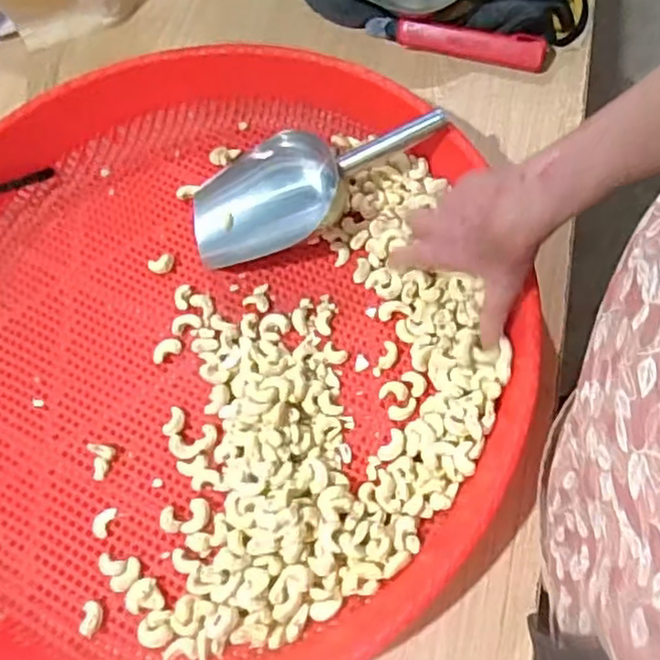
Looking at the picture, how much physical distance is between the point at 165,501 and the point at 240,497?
6.3 centimetres

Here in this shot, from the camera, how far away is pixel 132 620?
53.6cm

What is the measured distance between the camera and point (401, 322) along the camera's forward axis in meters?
0.557

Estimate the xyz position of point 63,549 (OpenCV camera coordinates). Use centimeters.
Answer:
(-18.1, 15.3, 56.4)

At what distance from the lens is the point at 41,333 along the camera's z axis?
62.7cm

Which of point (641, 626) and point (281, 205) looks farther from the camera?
point (281, 205)

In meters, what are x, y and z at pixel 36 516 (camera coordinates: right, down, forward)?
(-0.204, 0.131, 0.575)

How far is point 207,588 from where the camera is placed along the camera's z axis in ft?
1.713

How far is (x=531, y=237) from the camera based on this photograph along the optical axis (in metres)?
0.422

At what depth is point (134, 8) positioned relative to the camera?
0.737m

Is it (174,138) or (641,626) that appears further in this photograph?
(174,138)

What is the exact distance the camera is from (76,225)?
2.127 ft

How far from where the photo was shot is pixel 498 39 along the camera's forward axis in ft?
2.001

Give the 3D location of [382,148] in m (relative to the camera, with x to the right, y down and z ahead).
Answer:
(0.045, -0.146, 0.540)

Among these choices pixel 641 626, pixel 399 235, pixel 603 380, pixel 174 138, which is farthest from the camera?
pixel 174 138

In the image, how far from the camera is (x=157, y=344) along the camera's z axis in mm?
599

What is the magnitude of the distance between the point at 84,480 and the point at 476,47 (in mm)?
493

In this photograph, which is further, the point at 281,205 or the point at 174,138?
the point at 174,138

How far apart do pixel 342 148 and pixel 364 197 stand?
0.057m

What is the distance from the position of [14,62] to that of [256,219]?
1.082 ft

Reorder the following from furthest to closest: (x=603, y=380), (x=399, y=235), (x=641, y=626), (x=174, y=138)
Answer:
(x=174, y=138) → (x=399, y=235) → (x=603, y=380) → (x=641, y=626)

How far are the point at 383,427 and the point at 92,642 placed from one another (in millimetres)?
239

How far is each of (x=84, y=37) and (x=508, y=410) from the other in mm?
540
